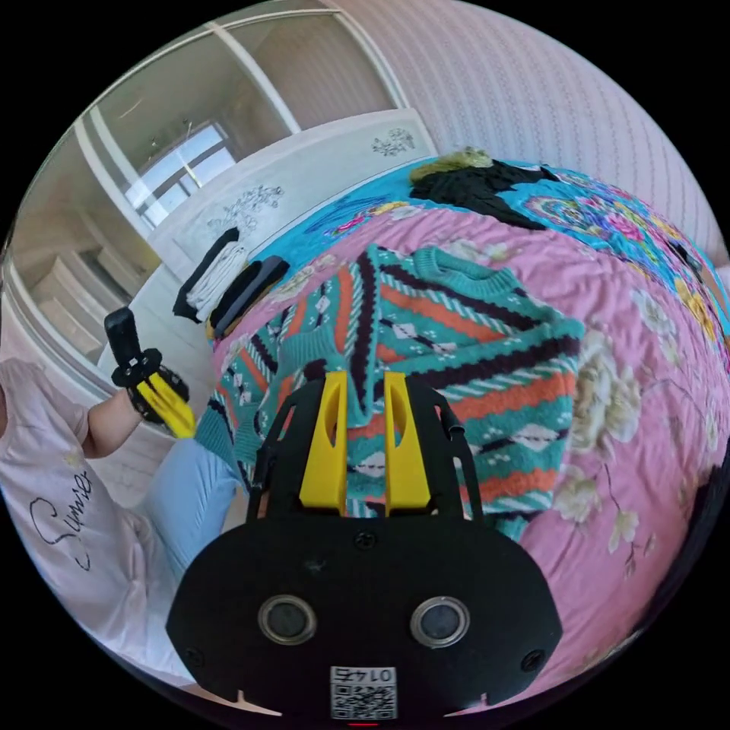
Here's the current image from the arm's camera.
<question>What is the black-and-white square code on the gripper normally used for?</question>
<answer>Being scanned to read information</answer>
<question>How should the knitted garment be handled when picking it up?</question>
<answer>Gently, without stretching or snagging the knit</answer>
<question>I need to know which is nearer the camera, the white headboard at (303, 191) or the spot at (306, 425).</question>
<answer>spot at (306, 425)</answer>
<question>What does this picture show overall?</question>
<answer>A black gripper with yellow fingers is held over a patterned knitted sweater on a pink floral bed cover, with a person holding another gripper at the left and more folded clothes nearby.</answer>
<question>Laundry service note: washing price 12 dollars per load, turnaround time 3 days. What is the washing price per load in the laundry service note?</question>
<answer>The washing price is 12 dollars per load.</answer>
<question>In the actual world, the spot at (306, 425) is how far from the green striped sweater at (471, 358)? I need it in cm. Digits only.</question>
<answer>21.8</answer>
